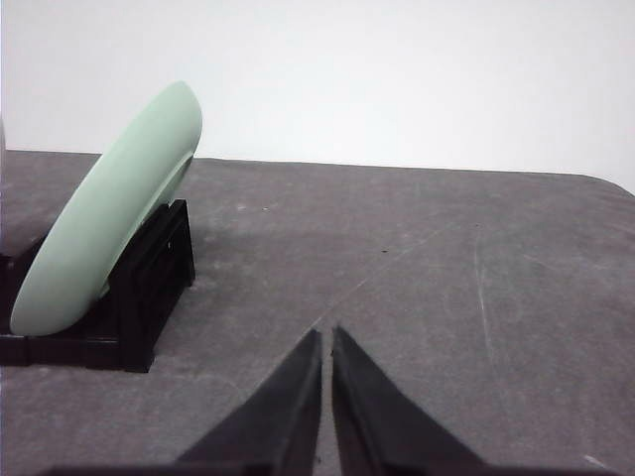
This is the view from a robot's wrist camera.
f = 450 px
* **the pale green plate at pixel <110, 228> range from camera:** 237 mm.
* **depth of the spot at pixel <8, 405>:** 272 mm.
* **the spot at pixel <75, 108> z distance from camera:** 686 mm.
